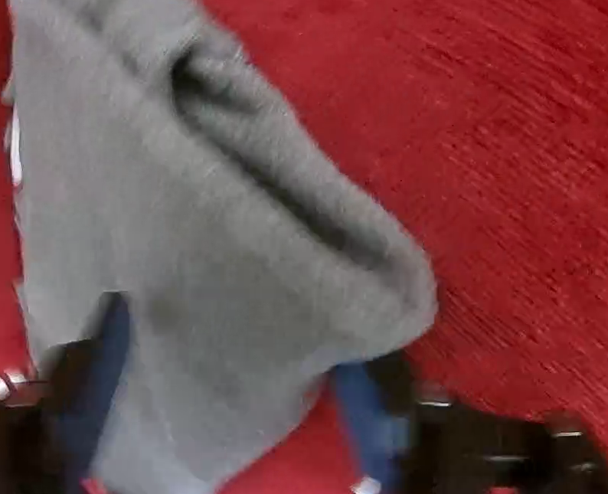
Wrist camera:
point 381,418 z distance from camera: 8.7 centimeters
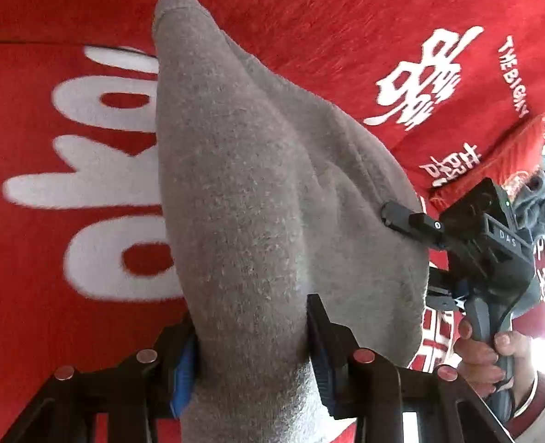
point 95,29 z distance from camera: 16.2 centimeters
